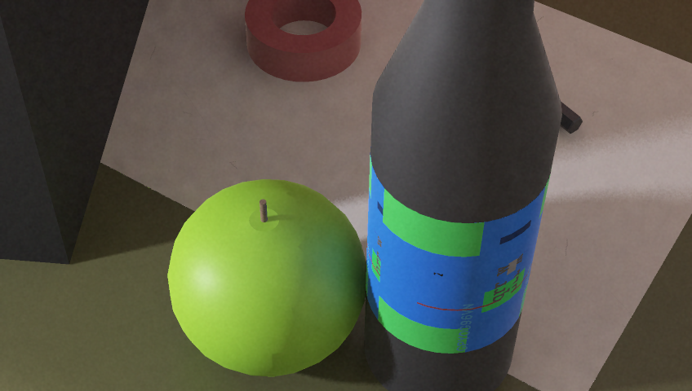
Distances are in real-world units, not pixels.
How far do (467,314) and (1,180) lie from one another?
0.191 m

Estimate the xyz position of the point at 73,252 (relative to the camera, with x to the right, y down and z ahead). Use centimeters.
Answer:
(-11.7, 2.4, 51.8)

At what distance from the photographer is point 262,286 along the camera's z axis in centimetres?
42.9

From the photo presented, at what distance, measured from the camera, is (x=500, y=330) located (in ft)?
1.439

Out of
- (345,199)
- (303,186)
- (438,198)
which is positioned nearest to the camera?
(438,198)

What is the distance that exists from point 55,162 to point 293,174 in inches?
4.41

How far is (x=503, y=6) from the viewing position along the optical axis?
333 millimetres

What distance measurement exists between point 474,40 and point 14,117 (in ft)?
0.624

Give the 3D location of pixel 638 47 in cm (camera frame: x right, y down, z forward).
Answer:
(14.6, -7.4, 60.3)

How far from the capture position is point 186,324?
0.449 meters

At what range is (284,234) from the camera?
0.437 metres

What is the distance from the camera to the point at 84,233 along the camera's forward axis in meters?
0.525

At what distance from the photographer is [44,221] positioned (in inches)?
19.36

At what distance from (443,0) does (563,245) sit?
0.690ft

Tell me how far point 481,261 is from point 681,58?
25.1 centimetres

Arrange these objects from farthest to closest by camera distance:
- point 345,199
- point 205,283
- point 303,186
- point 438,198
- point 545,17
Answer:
point 545,17 → point 345,199 → point 303,186 → point 205,283 → point 438,198

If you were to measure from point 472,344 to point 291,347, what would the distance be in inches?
2.58

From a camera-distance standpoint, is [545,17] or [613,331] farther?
[545,17]

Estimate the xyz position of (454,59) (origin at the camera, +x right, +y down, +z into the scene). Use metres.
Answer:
(0.031, -0.039, 0.347)

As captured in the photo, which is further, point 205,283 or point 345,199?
point 345,199

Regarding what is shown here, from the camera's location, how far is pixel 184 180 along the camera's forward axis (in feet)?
1.786

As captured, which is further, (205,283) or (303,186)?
(303,186)

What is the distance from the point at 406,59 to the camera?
0.361m
